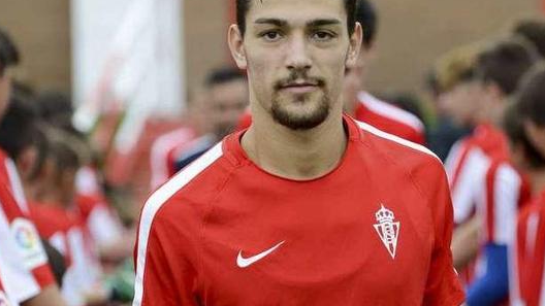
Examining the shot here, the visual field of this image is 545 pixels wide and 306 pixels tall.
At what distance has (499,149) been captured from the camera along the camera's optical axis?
14.6 metres

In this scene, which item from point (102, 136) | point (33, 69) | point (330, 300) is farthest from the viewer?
point (33, 69)

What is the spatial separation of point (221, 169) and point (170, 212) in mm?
229

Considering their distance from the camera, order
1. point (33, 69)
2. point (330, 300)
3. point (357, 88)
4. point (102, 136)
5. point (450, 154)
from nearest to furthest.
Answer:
point (330, 300) < point (357, 88) < point (450, 154) < point (102, 136) < point (33, 69)

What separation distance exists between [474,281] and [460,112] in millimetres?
3136

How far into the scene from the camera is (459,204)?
47.9ft

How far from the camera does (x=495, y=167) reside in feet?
44.9

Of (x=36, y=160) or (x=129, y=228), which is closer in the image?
(x=36, y=160)

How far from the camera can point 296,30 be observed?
6175mm

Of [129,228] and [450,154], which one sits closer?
[450,154]

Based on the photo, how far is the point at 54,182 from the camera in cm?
1487

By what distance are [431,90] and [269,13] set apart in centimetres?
1986

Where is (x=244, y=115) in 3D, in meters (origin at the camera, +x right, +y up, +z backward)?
(-0.11, 0.15, -11.04)

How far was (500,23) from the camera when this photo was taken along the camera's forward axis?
54.1m

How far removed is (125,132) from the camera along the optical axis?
38288 mm

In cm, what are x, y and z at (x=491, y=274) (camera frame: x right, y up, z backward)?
(106, -59, -1348)

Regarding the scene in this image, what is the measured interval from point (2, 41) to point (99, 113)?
99.2ft

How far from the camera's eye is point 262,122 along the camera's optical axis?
6.33 meters

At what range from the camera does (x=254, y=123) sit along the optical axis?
6385 mm

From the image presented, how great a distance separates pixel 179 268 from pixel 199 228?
100 mm

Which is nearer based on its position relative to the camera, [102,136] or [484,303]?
[484,303]

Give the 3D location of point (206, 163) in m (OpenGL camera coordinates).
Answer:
(-0.15, -0.02, -6.38)

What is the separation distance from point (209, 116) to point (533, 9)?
117 ft
